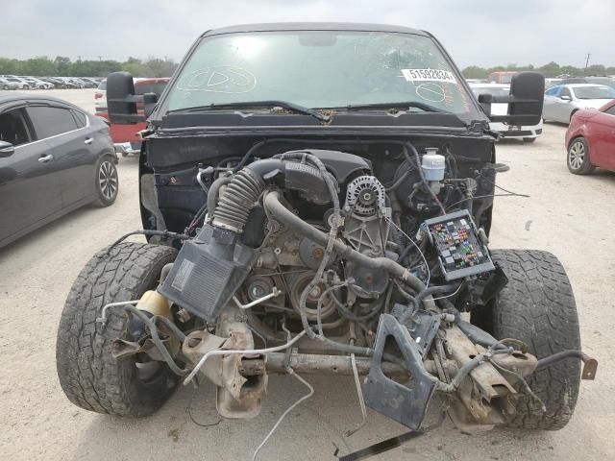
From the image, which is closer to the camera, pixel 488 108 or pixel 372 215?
pixel 372 215

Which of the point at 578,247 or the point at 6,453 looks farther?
the point at 578,247

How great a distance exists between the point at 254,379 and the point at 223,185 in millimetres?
862

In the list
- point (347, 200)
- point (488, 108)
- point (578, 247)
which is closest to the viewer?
point (347, 200)

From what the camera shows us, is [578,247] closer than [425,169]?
No

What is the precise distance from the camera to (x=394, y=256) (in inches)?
92.8

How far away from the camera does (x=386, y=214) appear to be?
2.29 m

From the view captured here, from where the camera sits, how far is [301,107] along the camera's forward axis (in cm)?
297

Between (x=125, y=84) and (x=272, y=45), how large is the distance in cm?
112

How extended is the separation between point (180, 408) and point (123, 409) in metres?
0.40

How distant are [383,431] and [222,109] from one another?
2098 mm

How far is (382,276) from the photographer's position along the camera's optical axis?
2234 mm

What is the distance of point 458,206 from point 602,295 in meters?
2.29

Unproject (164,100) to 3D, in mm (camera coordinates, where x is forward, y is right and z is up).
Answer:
(3369, -965, 880)

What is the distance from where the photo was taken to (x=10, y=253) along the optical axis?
208 inches

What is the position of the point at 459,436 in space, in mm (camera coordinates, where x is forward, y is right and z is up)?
(2629, 803, -1087)

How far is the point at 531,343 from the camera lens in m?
2.27

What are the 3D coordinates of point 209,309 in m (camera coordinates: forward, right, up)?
(2.08, -0.41, -0.33)

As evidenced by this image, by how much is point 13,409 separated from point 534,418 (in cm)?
280

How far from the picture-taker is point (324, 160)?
7.47ft

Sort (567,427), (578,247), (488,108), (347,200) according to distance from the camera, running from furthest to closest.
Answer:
(578,247) > (488,108) > (567,427) > (347,200)

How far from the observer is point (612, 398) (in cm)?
293

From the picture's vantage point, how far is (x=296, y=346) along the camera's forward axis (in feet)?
7.78
